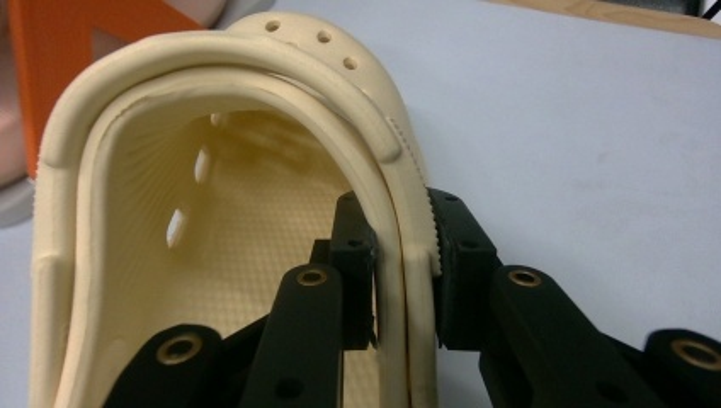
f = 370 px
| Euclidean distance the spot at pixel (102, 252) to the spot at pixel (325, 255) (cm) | 5 |
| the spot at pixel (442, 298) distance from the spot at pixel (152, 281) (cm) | 9 |
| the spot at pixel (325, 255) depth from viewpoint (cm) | 9 |
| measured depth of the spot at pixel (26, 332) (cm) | 16 |
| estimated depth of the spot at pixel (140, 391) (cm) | 5 |
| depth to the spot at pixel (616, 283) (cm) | 16 |
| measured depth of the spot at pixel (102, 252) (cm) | 8 |
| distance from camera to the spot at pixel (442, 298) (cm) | 8 |
